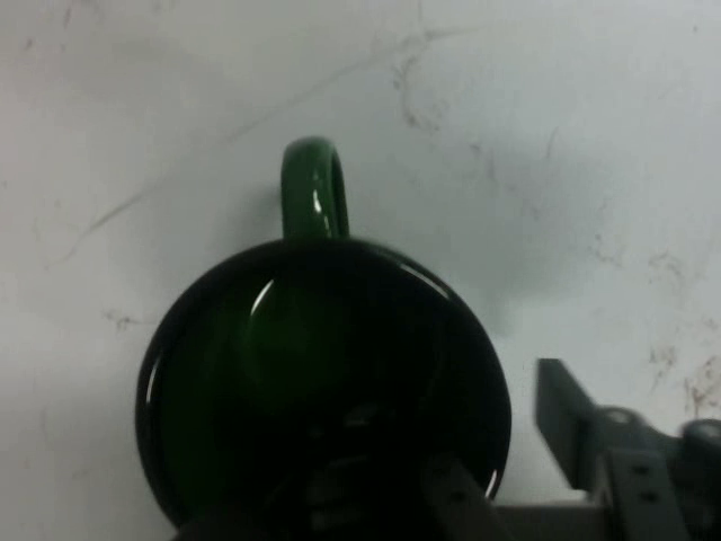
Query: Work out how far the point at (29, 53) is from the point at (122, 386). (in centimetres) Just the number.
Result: 11.5
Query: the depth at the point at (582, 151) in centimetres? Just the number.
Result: 22.2
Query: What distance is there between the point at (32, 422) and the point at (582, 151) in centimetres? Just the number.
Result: 21.1
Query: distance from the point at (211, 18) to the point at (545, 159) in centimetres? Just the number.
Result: 11.6
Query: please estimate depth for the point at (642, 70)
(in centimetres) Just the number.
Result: 21.7
